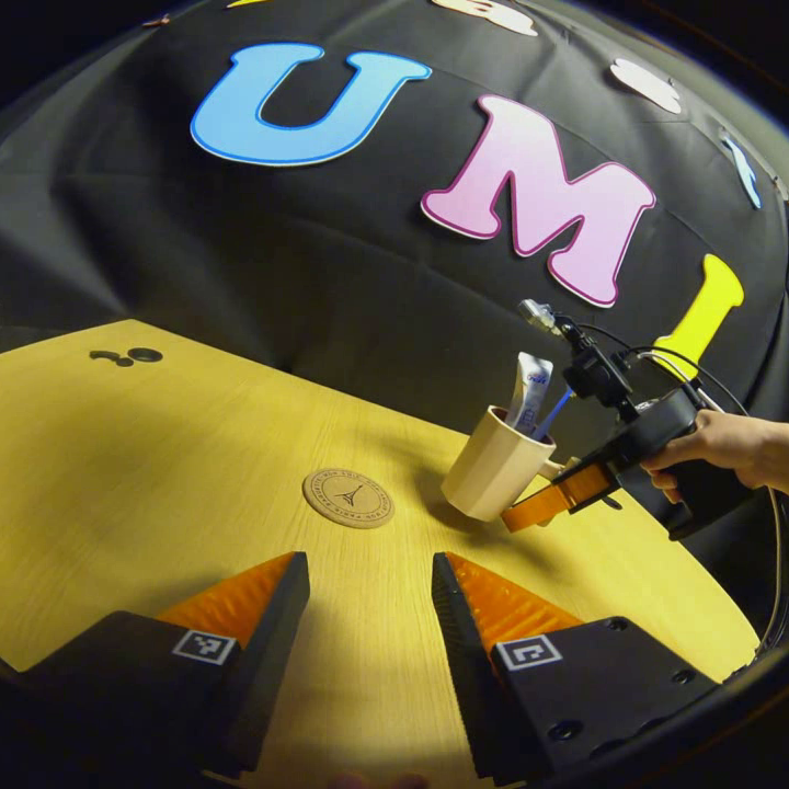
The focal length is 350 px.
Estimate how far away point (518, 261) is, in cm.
43.6
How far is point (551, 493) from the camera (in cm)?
26.9
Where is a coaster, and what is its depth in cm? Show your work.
Pixel: (350, 500)
Endpoints: (302, 483), (392, 513)
Size in pixels = sqrt((392 - 302)**2 + (513 - 483)**2) = 95 px
Actual size ~ 9.0 cm
Depth = focal length * actual size / size in pixels = 350 * 9.0 / 95 = 33.2 cm
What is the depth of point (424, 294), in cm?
47.2
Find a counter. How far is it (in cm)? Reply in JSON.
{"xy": [116, 460], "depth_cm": 22.7}
